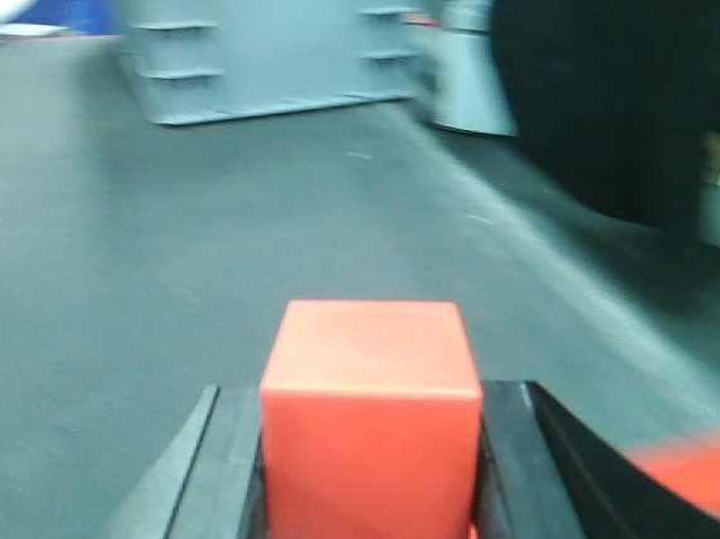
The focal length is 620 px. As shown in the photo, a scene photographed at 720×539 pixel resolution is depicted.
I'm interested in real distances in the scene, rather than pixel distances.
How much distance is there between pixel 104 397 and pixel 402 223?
332 millimetres

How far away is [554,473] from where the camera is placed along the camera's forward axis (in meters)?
0.092

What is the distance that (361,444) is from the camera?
9.4 centimetres

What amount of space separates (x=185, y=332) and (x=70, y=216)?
9.78 inches

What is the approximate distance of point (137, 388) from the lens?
1.416ft

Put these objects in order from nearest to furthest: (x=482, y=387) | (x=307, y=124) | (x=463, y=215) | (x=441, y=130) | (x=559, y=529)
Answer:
(x=559, y=529) < (x=482, y=387) < (x=463, y=215) < (x=441, y=130) < (x=307, y=124)

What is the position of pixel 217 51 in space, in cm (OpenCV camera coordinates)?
(-20.3, -31.1, 88.0)

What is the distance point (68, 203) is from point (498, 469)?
0.678 metres

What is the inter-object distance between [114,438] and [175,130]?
2.037 ft

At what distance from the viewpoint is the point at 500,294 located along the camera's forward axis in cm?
52.9

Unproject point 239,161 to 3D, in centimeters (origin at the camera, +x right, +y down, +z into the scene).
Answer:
(-15.9, -14.3, 81.8)

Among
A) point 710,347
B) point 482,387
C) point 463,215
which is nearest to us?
point 482,387

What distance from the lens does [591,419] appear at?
0.487 m

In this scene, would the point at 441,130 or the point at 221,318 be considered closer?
the point at 221,318

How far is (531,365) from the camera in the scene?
1.613ft

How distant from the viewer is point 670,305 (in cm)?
51.2

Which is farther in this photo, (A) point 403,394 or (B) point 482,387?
(B) point 482,387

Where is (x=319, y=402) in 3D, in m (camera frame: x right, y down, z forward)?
(-0.006, 0.020, 0.091)

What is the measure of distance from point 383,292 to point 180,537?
460 mm

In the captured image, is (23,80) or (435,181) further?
(23,80)

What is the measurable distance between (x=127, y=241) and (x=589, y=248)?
1.505 ft

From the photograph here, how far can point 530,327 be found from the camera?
0.501 metres

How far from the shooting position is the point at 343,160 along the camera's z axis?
2.669ft
